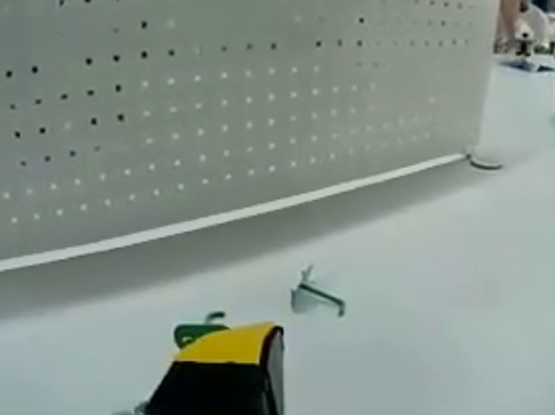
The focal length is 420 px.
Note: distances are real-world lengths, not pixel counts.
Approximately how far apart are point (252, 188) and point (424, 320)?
225 mm

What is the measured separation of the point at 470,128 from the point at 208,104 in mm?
397

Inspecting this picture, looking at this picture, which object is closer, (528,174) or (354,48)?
(354,48)

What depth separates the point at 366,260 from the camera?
15.37 inches

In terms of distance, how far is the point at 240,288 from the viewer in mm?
363

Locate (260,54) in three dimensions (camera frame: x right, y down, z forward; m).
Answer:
(-0.021, -0.142, 0.388)

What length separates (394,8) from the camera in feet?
1.387

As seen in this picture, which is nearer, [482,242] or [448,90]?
[482,242]

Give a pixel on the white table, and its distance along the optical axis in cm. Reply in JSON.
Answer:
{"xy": [442, 262], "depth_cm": 37.6}

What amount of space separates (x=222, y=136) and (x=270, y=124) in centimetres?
5.3

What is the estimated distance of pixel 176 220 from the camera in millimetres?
432

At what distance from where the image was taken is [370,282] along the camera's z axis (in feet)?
1.187

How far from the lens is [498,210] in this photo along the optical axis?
0.452 meters

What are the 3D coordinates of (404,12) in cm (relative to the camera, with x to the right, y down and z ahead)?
(13.7, -22.2, 43.0)

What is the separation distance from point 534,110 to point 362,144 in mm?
594

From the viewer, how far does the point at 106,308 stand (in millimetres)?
337

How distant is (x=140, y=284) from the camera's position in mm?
365

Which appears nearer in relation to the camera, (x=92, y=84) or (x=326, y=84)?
(x=92, y=84)
